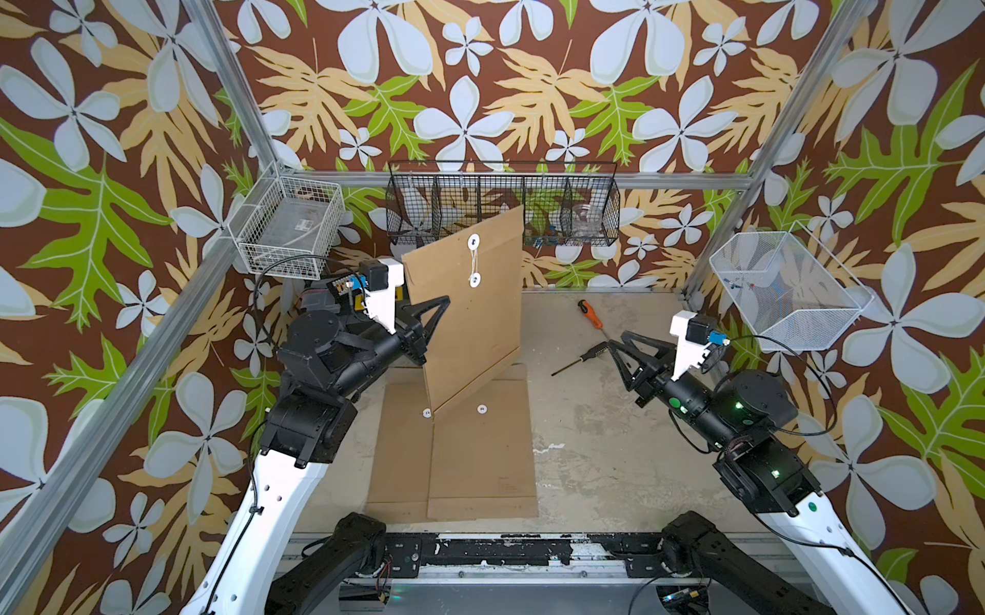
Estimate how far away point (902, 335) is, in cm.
60.2
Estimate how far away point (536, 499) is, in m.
0.833
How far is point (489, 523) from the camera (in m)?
0.800
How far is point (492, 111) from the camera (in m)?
0.836
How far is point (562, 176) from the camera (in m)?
0.933
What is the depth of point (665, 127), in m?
0.864
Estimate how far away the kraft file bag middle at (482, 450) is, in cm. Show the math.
True span ≈ 24.8 cm
Endpoints: (431, 450), (534, 450)
Span in the image = 534 - 431 = 103 px
Focal length ≈ 380 px
Depth = focal length × true span / span in the image = 380 × 24.8 / 103 = 91.5 cm
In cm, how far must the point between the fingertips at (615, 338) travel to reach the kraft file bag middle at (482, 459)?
47.0
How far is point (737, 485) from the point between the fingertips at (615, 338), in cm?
24.4
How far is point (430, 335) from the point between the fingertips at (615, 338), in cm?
28.9
